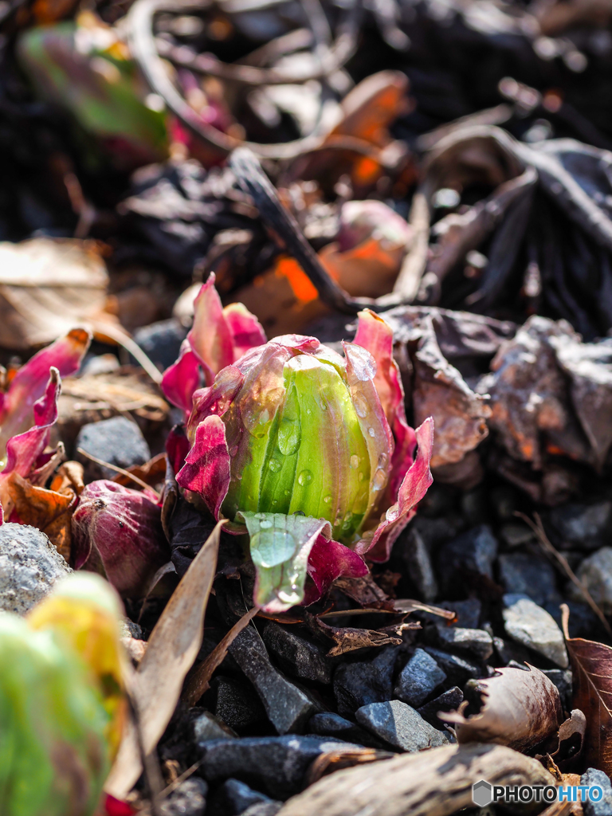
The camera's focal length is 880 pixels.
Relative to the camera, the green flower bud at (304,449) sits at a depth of 5.4 inches.
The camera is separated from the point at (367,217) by 8.1 inches.
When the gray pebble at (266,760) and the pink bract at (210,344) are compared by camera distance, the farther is the pink bract.
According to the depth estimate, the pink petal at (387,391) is 5.8 inches from the camera.
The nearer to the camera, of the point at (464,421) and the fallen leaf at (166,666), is the fallen leaf at (166,666).
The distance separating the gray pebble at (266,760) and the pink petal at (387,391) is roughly 2.4 inches.
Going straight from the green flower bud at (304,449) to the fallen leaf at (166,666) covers 1.5 inches.
